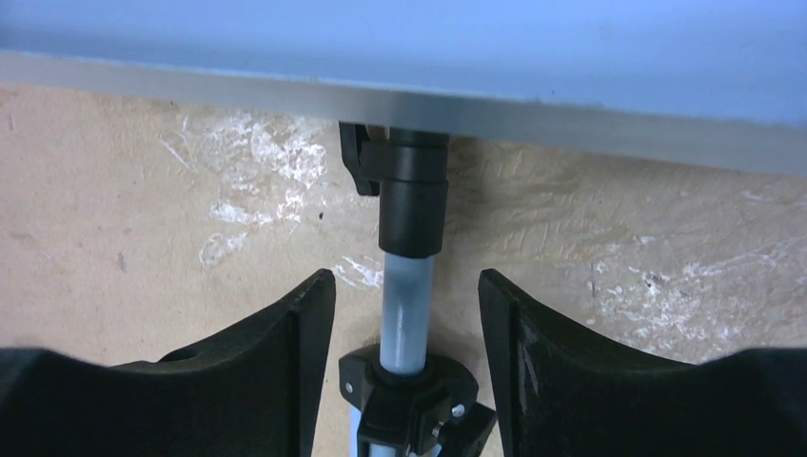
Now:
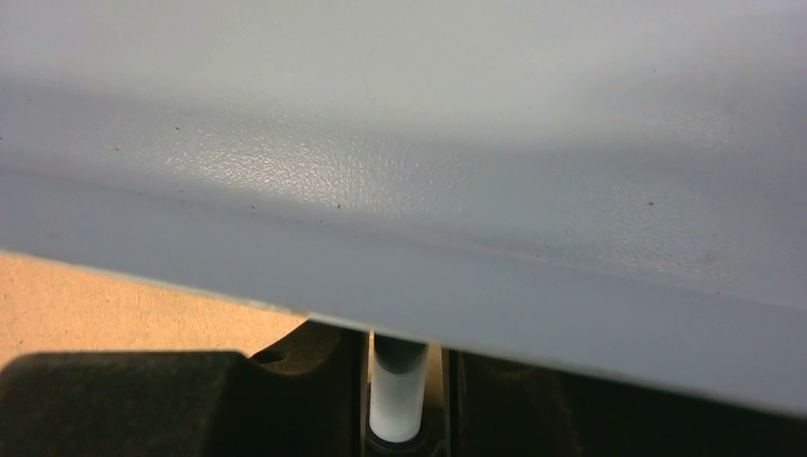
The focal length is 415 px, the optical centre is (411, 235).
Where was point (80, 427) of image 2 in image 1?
on the gripper
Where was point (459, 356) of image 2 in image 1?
on the gripper
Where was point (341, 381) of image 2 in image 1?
on the gripper
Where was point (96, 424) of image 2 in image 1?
on the gripper
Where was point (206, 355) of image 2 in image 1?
on the gripper
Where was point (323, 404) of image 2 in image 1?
on the gripper
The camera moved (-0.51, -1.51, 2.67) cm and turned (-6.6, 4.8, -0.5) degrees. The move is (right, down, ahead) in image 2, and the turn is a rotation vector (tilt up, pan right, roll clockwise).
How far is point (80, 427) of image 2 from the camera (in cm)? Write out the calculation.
In image 1: it moves with the camera, so can't triangulate
Estimated depth: about 3.1 cm
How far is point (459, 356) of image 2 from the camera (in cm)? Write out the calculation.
In image 1: it moves with the camera, so can't triangulate
Estimated depth: about 8.7 cm
